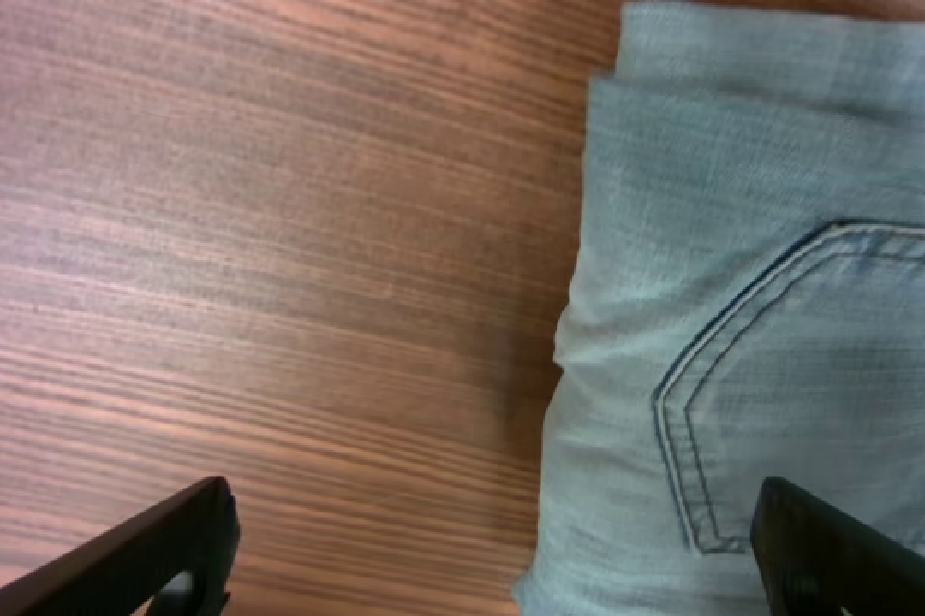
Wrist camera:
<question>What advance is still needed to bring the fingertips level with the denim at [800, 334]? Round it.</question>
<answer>Along where the gripper points, the separation between its tips and the denim at [800, 334] is 9 centimetres.</answer>
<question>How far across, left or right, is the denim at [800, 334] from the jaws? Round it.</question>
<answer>The off-center distance of the denim at [800, 334] from the gripper centerline is 10 centimetres to the right.</answer>
